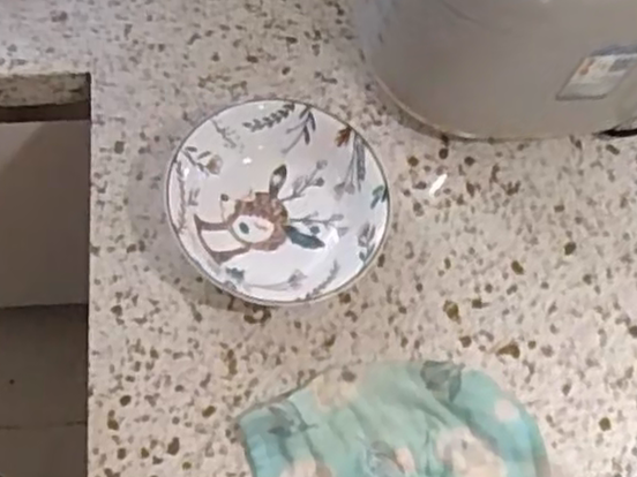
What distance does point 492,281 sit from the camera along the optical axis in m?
0.676

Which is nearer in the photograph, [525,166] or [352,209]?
[352,209]

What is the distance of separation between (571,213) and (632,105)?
0.100 metres

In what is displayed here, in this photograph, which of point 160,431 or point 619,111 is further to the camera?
point 619,111

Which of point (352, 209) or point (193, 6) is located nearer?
point (352, 209)

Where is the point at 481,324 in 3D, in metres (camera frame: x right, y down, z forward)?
(0.122, 0.064, 0.663)

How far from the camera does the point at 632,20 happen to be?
0.588 meters

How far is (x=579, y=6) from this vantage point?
572 mm

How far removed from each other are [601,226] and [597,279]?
4.9cm

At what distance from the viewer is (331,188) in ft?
2.206

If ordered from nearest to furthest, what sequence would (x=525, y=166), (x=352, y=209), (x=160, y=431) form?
(x=160, y=431) → (x=352, y=209) → (x=525, y=166)

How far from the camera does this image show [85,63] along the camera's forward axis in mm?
695

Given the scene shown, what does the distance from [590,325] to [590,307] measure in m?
0.016

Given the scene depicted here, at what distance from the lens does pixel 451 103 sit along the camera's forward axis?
0.663 metres

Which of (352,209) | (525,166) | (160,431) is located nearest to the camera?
(160,431)

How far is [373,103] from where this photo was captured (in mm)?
729

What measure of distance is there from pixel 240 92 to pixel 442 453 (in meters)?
0.341

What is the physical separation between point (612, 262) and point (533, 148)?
113 mm

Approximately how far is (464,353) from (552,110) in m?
0.204

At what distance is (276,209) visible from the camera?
0.665m

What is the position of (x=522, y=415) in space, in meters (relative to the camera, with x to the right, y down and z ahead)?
(0.141, 0.124, 0.621)

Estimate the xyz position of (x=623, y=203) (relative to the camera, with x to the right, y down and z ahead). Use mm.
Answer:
(250, -33, 725)

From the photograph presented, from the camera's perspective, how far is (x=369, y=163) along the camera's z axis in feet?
2.129
